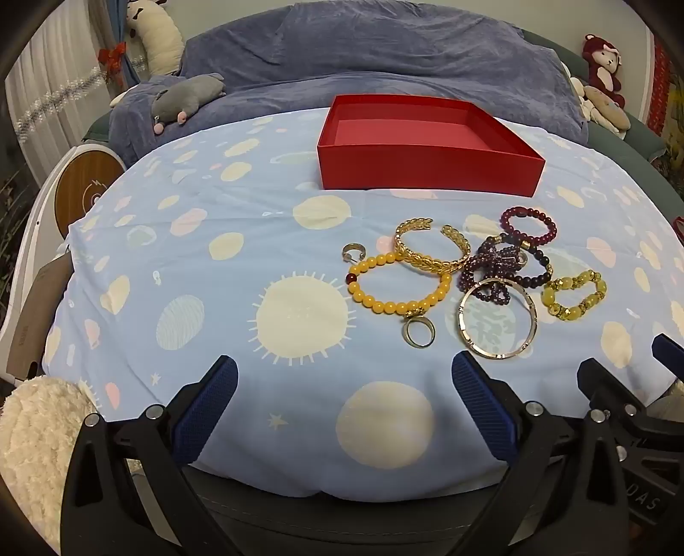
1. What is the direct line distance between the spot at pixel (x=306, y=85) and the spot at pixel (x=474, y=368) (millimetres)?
approximately 1167 millimetres
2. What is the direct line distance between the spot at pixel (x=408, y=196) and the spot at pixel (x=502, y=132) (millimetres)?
approximately 201 millimetres
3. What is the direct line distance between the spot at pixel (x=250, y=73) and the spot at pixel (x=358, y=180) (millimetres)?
approximately 1389 millimetres
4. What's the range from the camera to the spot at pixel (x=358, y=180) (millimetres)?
approximately 243 millimetres
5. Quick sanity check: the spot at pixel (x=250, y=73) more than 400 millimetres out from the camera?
yes
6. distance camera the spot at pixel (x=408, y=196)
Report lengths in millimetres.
approximately 239 millimetres
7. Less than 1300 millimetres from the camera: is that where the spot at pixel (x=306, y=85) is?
yes
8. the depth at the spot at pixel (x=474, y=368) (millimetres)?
approximately 90 millimetres
